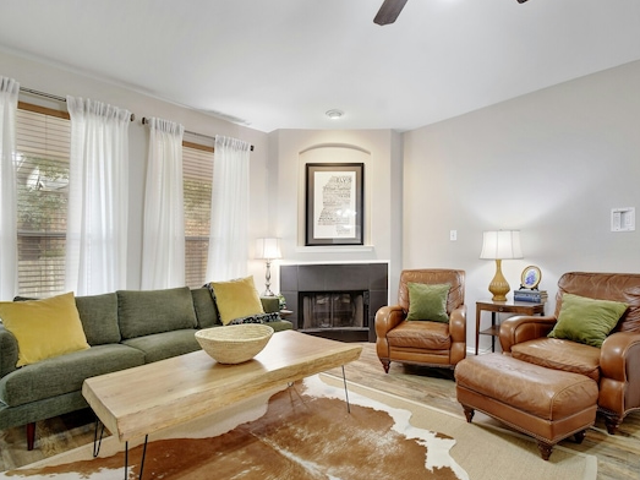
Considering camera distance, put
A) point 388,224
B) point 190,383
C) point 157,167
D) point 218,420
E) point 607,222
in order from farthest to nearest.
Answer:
point 388,224, point 157,167, point 607,222, point 218,420, point 190,383

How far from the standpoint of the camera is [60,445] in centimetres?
228

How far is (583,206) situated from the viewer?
3338 millimetres

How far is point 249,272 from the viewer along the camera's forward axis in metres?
4.70

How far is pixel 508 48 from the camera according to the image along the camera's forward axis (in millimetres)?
2840

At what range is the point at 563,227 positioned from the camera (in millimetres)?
3462

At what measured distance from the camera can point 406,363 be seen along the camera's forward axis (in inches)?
130

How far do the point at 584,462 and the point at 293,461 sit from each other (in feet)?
5.03

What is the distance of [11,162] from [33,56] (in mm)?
892

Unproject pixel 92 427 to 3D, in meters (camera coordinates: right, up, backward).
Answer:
(-1.46, -1.21, -2.51)

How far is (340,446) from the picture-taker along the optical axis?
212 centimetres

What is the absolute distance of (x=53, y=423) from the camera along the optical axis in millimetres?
2606

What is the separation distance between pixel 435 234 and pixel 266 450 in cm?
320

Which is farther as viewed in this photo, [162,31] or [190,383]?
[162,31]

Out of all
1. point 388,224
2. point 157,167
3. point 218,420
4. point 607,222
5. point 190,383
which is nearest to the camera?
point 190,383

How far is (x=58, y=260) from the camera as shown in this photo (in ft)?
10.6

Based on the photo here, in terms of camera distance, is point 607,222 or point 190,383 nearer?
point 190,383

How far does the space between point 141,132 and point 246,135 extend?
130 cm

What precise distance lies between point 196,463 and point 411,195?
147 inches

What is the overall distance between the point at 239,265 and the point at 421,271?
209 centimetres

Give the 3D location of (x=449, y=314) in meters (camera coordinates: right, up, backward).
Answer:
(1.26, -0.72, -3.59)

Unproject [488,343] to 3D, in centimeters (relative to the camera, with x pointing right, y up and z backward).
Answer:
(183, -112, -397)

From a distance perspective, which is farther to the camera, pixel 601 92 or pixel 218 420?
pixel 601 92
